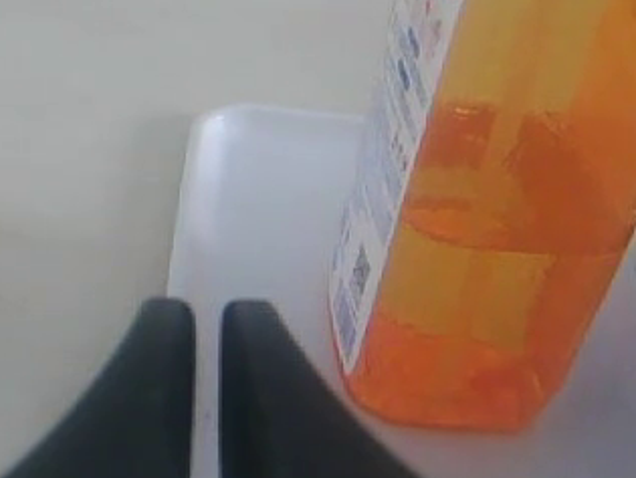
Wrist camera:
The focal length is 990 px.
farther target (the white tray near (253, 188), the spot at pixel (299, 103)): spot at pixel (299, 103)
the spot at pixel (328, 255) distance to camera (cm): 41.9
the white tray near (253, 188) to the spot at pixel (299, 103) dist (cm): 8.5
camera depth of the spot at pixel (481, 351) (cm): 32.4
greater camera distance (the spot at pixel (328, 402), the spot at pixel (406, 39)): spot at pixel (406, 39)
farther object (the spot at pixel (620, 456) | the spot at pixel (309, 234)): spot at pixel (309, 234)
